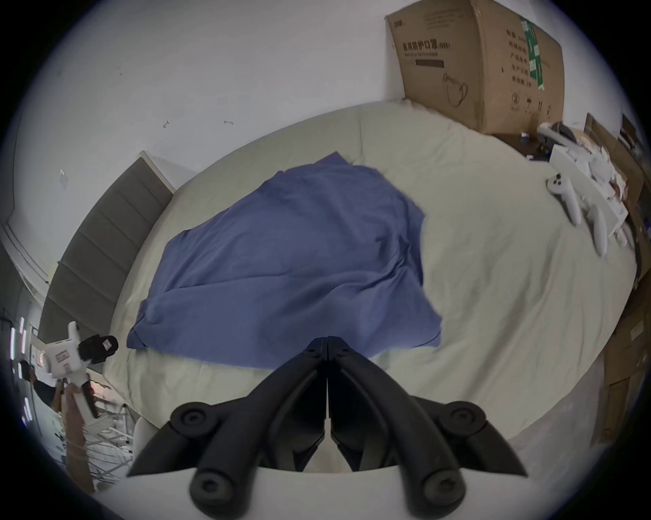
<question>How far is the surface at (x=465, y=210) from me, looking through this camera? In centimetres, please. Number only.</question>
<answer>23.9</answer>
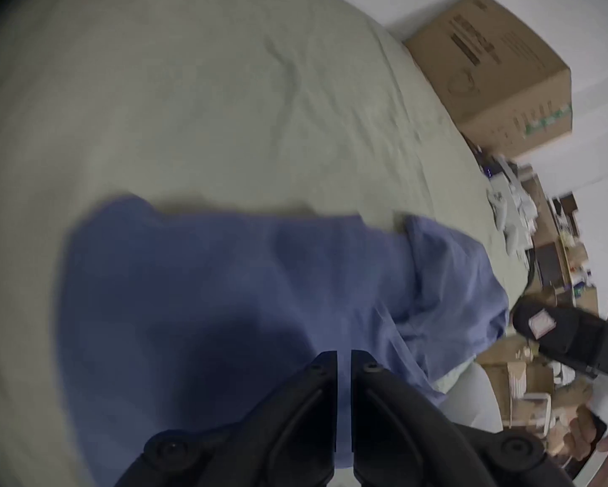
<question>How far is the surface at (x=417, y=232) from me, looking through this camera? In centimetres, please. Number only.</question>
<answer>21.5</answer>
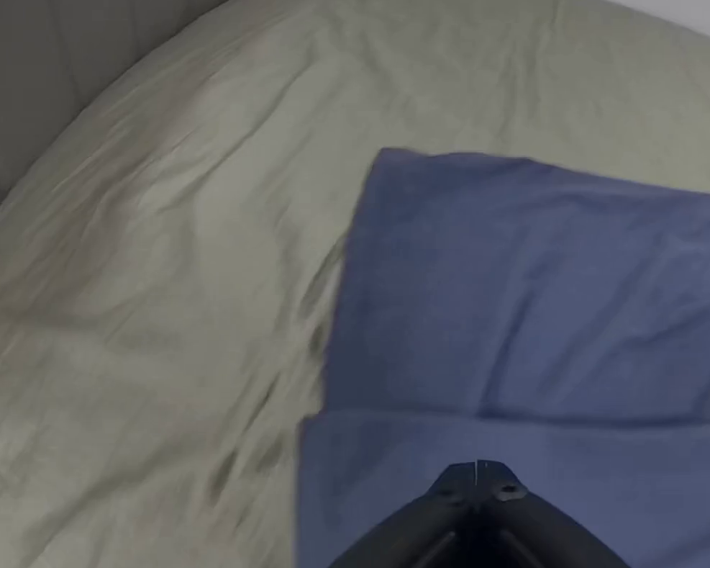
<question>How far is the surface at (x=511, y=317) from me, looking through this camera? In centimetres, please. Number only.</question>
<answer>22.5</answer>
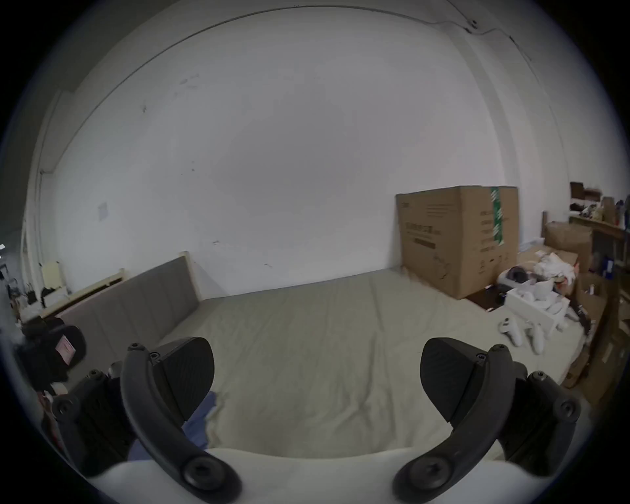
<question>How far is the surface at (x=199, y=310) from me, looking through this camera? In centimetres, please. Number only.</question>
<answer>102.6</answer>
